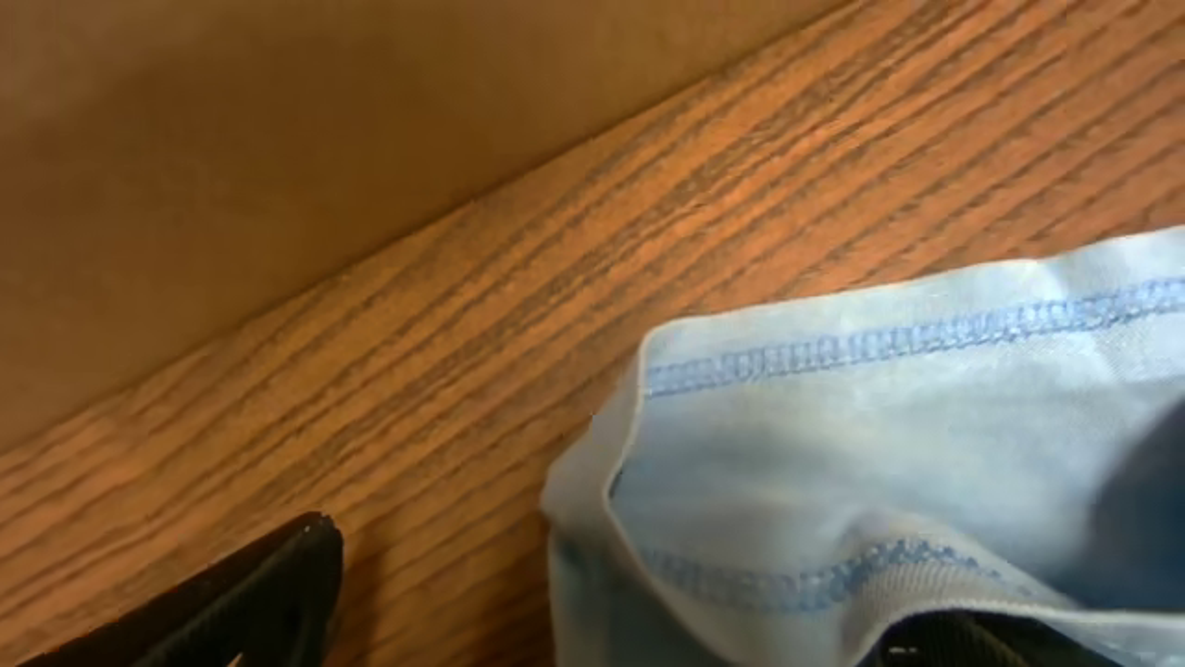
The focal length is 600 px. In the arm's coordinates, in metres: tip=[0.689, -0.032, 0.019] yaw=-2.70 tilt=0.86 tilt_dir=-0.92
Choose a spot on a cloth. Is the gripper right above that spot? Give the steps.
Cloth: pixel (865, 456)
Spot straight below the gripper: (608, 550)
Gap right in the picture ≈ 0.046 m
Gap up in the picture ≈ 0.016 m
Picture right, in the arm's axes = (cos(yaw), sin(yaw)) = (cos(-2.70), sin(-2.70)) = (-0.904, -0.427)
Picture up, in the arm's axes = (-sin(yaw), cos(yaw)) = (0.427, -0.904)
Move = gap right × picture right + gap up × picture up = 0.046 × (-0.904, -0.427) + 0.016 × (0.427, -0.904) = (-0.035, -0.034) m
Target = tip + move = (0.689, -0.032) + (-0.035, -0.034) = (0.654, -0.066) m
Length of the move = √((-0.035)² + (-0.034)²) = 0.049 m
Lined up (within 0.02 m)? 0.049 ≥ 0.02, so no
